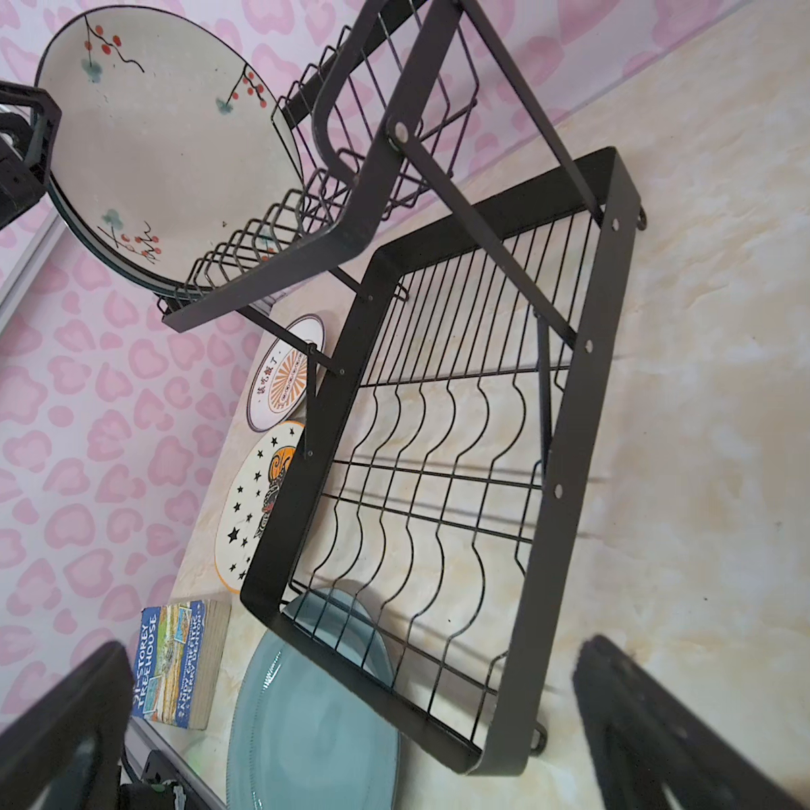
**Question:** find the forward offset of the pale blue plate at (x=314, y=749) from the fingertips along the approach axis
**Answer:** 16.2 centimetres

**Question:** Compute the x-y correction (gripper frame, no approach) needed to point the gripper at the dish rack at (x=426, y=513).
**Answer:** 7.5 centimetres to the right, 17.8 centimetres down

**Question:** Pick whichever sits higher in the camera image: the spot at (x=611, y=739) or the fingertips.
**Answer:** the fingertips

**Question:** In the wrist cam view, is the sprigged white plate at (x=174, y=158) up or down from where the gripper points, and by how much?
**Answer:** 9.1 centimetres up

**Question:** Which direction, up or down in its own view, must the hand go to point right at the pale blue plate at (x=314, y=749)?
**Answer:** down

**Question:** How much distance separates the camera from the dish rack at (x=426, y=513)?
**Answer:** 41.1 centimetres

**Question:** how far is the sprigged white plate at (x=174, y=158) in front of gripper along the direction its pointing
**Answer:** 33.9 centimetres

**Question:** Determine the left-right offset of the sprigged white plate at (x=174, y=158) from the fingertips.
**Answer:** 13.2 centimetres to the left

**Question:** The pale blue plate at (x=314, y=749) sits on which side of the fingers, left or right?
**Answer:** left

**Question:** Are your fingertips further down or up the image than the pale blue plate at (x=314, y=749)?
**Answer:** up

